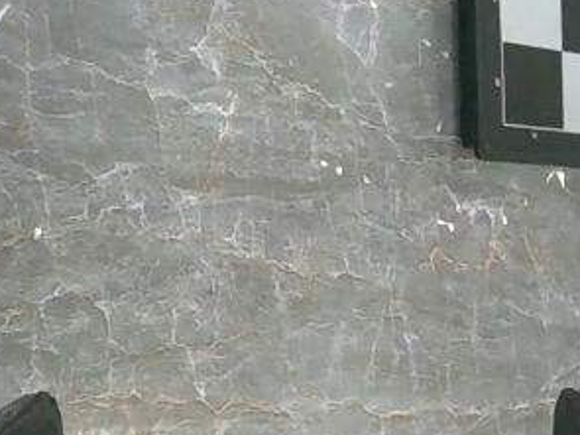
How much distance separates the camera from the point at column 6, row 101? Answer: 0.286 m
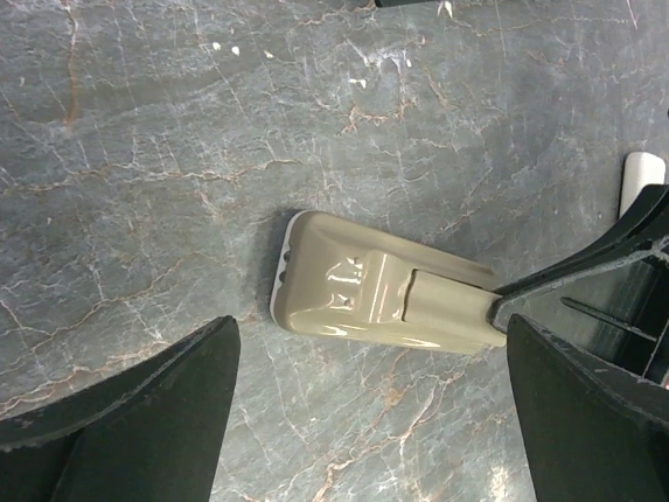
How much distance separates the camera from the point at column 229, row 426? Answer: 0.198 m
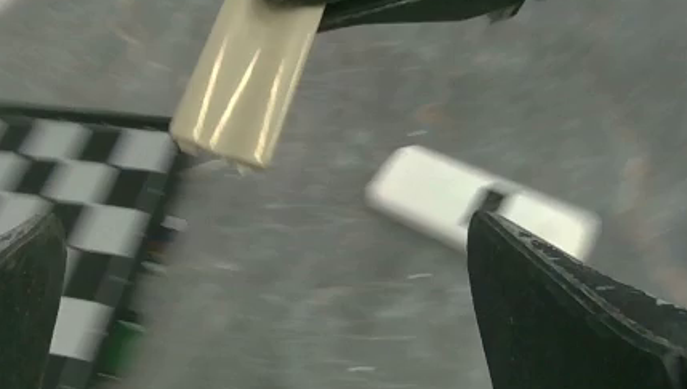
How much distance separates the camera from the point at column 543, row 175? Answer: 0.493 m
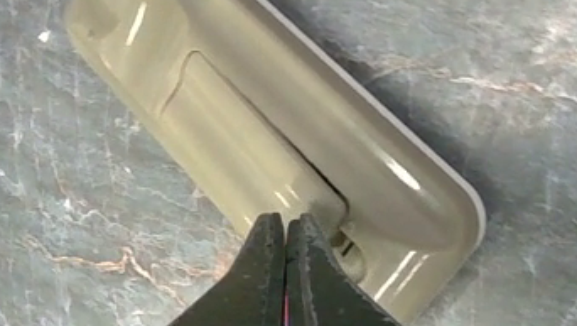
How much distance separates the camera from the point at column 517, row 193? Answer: 0.154 m
